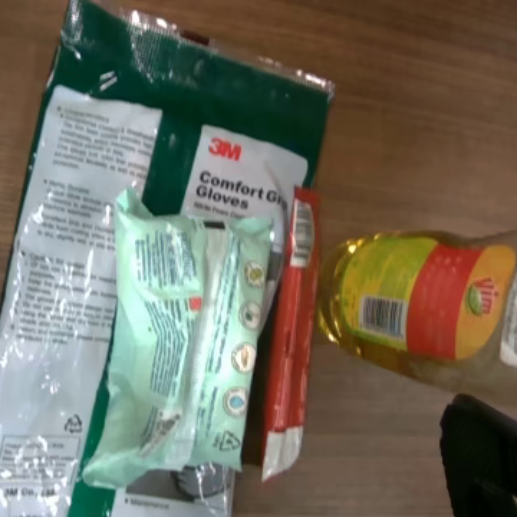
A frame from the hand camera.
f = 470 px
Which way would a fan aimed from the pale green wipes pack @ 193,260 at the slim red packet @ 289,365 push the air, left or right as seen by the camera?
A. left
B. right
B

With sorted(objs, key=lambda o: -o.x), would the yellow oil bottle @ 509,316 appear after or before a detection at the image's centre column?
A. before
B. after
A

If the gripper ignored the item closer to the image's top edge, which of the slim red packet @ 289,365 or the pale green wipes pack @ 193,260 would it pick?
A. the slim red packet
B. the pale green wipes pack
A

After img = np.flipud(img), which side of the yellow oil bottle @ 509,316 is the pale green wipes pack @ 193,260 on, left or right?
A. right
B. left
B

